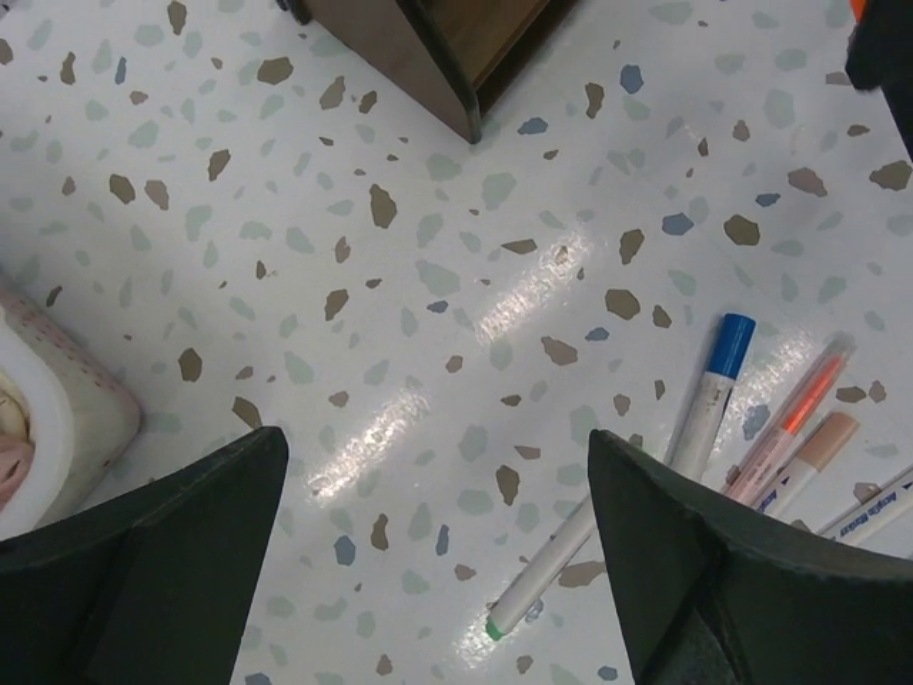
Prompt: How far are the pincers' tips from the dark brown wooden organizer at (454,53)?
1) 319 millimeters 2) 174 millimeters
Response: 2

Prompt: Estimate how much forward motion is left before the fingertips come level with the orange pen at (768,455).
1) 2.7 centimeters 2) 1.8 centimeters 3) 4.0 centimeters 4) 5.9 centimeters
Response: 4

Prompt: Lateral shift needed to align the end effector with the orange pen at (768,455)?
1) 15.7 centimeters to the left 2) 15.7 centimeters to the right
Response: 2

